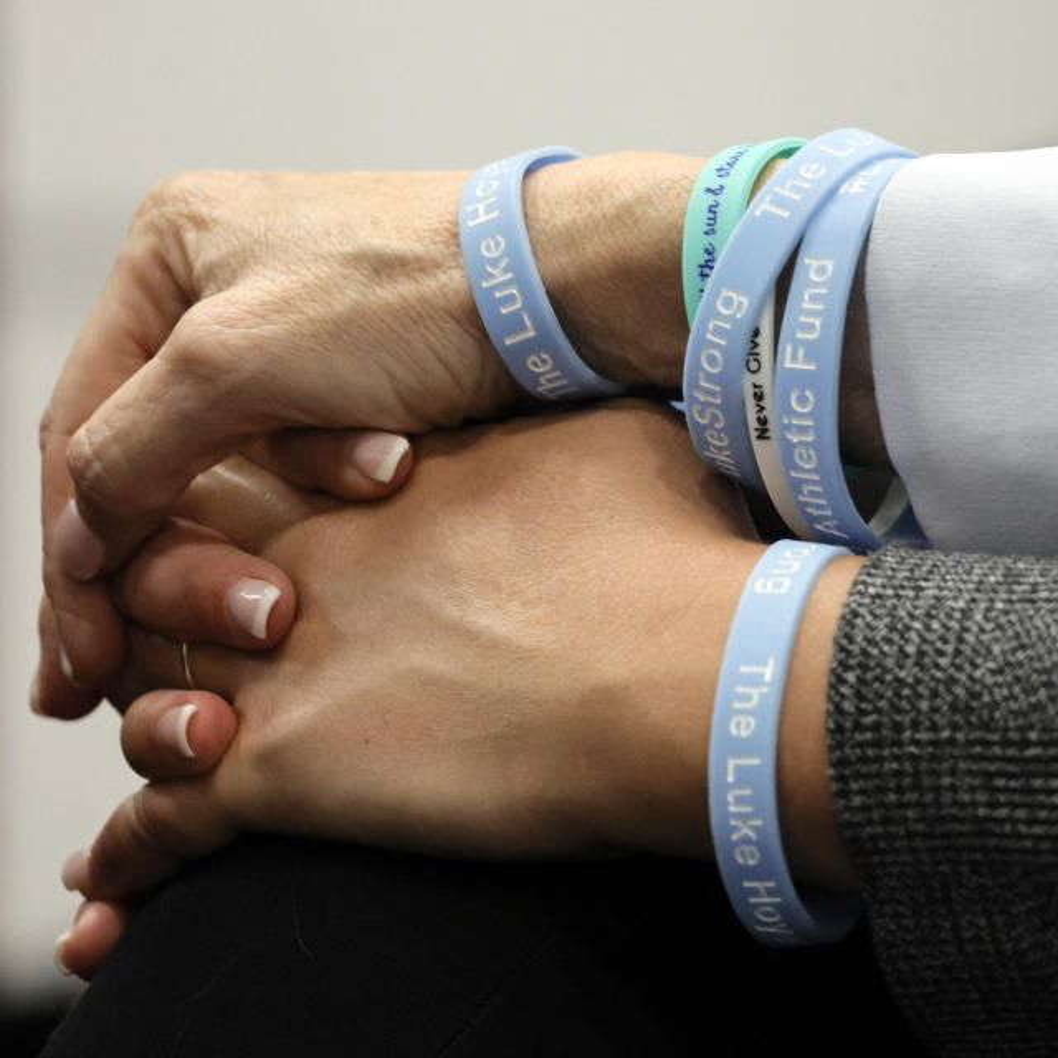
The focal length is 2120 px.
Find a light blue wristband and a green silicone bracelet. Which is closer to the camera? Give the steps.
Light blue wristband: at (757, 756), depth ~ 32.4 cm
Green silicone bracelet: at (721, 209), depth ~ 36.3 cm
Depths: 32.4 < 36.3
Closer to the camera: light blue wristband
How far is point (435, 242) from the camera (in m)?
0.388
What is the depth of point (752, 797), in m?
0.324
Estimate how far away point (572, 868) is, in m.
0.362
